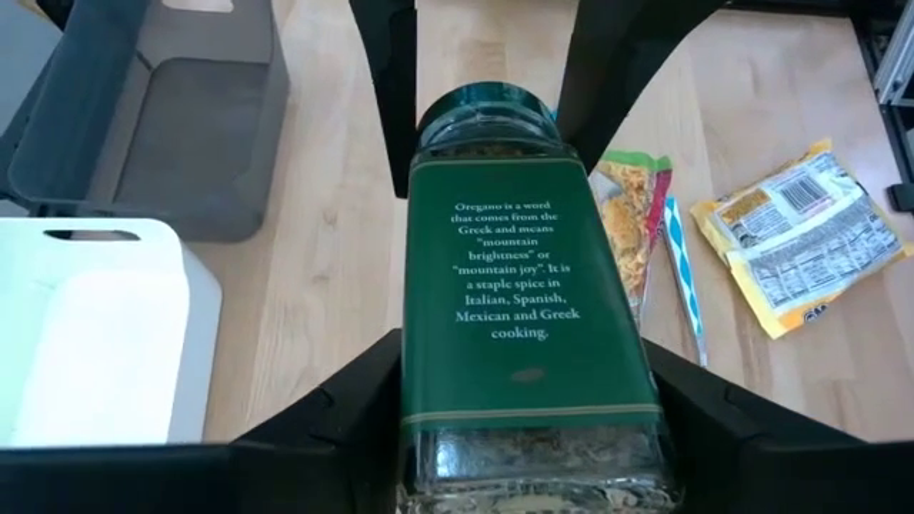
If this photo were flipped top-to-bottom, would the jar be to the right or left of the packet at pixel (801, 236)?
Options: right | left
left
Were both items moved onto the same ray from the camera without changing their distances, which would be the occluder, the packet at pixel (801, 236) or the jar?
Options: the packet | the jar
the jar
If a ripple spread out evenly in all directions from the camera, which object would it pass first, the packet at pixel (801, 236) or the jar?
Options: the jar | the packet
the jar
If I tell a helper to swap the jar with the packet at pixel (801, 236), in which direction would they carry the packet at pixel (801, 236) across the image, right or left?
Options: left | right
left
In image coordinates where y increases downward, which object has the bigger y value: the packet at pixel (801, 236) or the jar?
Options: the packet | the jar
the jar
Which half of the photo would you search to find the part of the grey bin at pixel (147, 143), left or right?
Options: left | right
left
